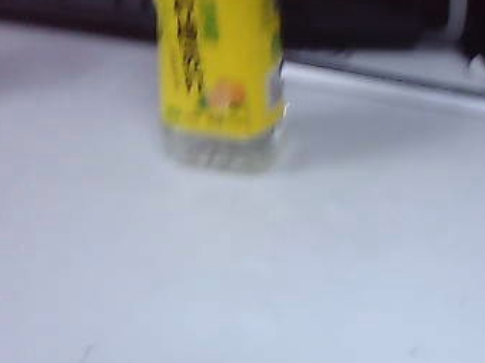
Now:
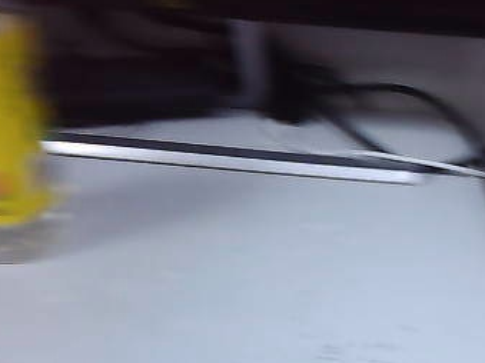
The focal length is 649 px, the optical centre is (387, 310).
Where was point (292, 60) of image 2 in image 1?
out of view
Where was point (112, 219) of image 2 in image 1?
[326, 143]
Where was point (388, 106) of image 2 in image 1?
out of view
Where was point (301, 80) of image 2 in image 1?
out of view
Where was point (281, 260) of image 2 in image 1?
out of view
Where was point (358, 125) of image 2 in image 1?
out of view
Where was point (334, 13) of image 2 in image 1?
out of view
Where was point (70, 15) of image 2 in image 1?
out of view
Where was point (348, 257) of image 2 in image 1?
out of view
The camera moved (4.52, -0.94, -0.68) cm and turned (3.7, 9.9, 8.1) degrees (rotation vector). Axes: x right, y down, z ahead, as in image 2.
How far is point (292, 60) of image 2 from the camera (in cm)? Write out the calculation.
Match in image 1: out of view, so can't triangulate
Depth ≈ 53.1 cm
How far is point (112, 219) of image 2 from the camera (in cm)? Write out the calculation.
Match in image 1: (326, 143)
Lens distortion: small
With the camera's turn undone = (326, 143) rotated by (-3.7, -9.9, -8.1) degrees = (191, 200)
Parallax in x = 191 − 112 = 79 px
Pixels from centre = 191 − 387 = -196 px
Depth = (focal length × move right − pixels from centre × move ahead) ÷ parallax = (649 × 4.52 − (-196) × (-0.68)) ÷ 79 = (2933.48 − 133.28) ÷ 79 = 2800.2 ÷ 79 = 35.4 cm
